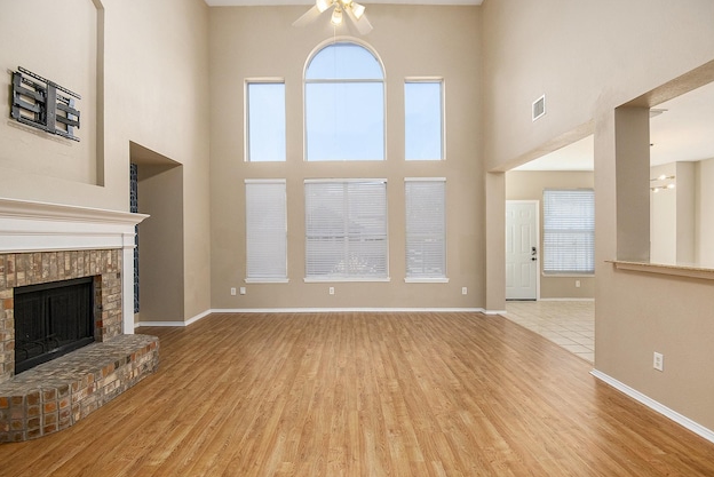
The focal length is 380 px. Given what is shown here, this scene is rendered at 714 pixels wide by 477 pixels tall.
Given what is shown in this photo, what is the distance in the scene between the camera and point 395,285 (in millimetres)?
6656

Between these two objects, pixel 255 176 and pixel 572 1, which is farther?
pixel 255 176

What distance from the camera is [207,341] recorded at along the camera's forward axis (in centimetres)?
481

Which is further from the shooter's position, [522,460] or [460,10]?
[460,10]

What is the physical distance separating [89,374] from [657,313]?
4.24 meters

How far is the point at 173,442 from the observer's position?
2398mm

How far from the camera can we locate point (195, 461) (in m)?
2.18

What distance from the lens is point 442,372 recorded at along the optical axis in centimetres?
361

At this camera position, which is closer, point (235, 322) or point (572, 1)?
point (572, 1)

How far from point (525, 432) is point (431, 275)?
4268mm

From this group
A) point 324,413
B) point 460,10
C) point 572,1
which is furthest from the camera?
point 460,10

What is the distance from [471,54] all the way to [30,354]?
283 inches

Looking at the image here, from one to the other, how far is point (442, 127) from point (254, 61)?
3.52 meters

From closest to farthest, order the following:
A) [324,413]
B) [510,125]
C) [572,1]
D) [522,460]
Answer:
1. [522,460]
2. [324,413]
3. [572,1]
4. [510,125]

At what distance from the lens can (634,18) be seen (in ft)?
9.46

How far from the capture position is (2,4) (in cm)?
279

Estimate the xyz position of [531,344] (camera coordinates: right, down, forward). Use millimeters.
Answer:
(2110, 1287, 4550)

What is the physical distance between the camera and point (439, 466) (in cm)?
212

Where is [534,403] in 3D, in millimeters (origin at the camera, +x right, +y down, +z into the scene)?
(1383, 1281, 2926)

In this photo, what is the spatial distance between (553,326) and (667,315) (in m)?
3.00

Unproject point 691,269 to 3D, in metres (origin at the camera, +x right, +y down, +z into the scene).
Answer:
(2.22, 0.20, 2.49)

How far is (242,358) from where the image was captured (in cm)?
410

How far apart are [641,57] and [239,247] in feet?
19.3
